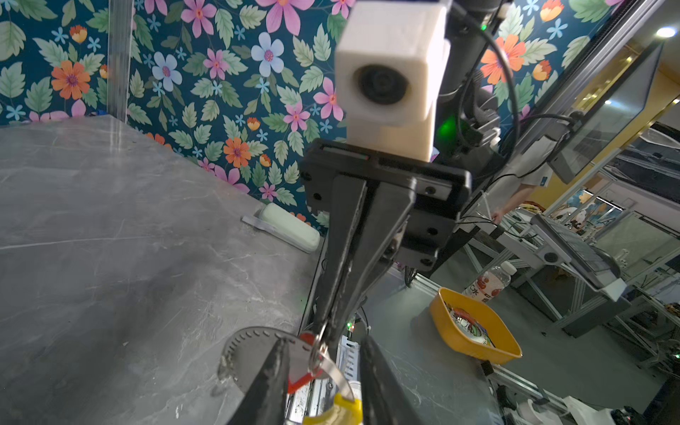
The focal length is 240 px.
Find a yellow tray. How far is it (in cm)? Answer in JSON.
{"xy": [485, 313], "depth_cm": 73.4}
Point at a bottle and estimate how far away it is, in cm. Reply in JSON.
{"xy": [489, 284], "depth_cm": 75.5}
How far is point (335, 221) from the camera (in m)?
0.13
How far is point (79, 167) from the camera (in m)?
0.50
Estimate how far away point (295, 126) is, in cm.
67.1
